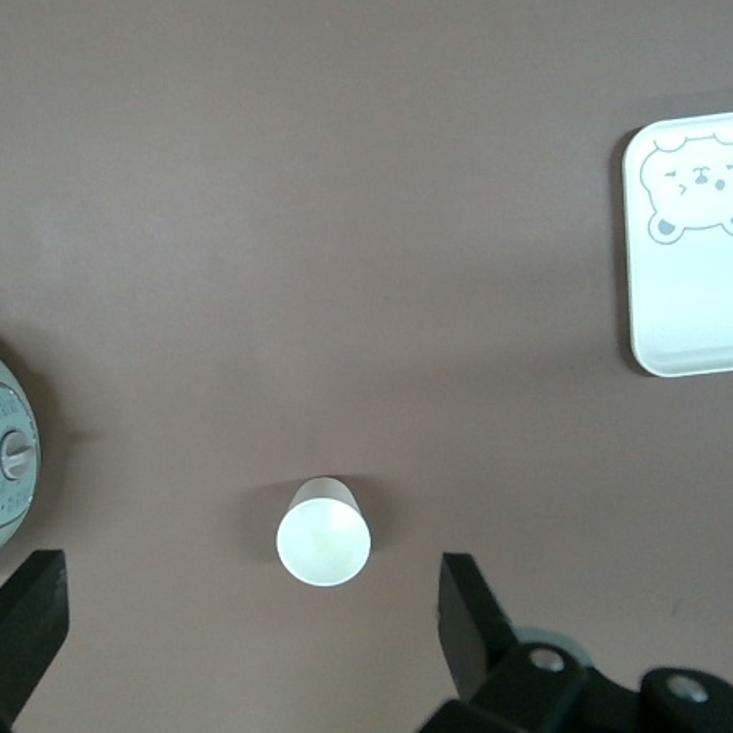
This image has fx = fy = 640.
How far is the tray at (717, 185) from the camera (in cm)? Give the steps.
Physical span ≈ 21.9 cm
Opposite edges: (714, 116), (728, 369)
Apparent span = √((728 - 714)² + (369 - 116)²) = 253 px
Distance = focal length × physical span / apparent span = 640 × 21.9 / 253 = 55.4 cm
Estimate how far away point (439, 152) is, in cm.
55.2
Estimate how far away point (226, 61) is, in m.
0.550
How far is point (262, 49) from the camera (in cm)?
54.7
